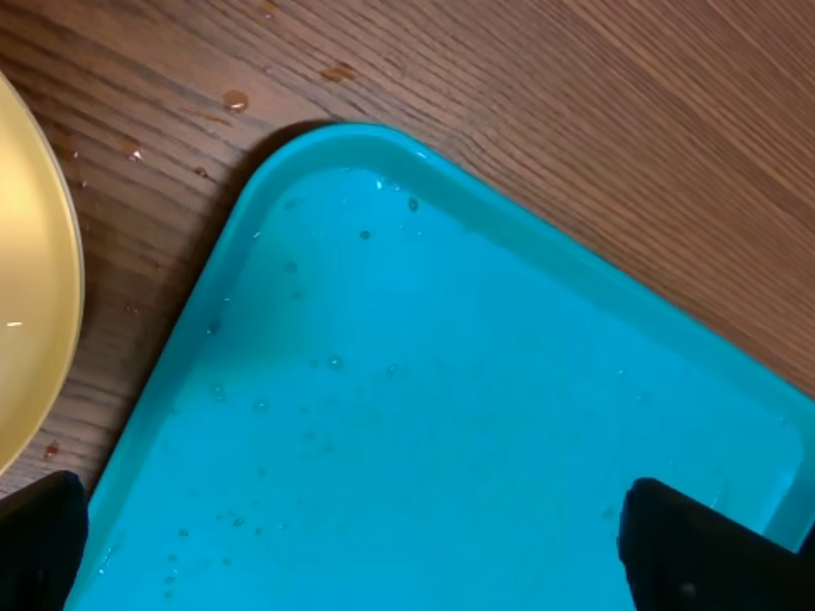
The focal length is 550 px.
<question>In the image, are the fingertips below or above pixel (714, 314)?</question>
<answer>The fingertips appear below pixel (714, 314) in the image.</answer>
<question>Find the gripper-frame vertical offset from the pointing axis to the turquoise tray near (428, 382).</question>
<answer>Shift 6.5 centimeters down.</answer>
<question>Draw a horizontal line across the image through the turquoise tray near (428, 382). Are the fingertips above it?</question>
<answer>No.</answer>
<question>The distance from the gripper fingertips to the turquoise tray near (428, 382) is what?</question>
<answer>About 15.3 centimeters from the turquoise tray.</answer>
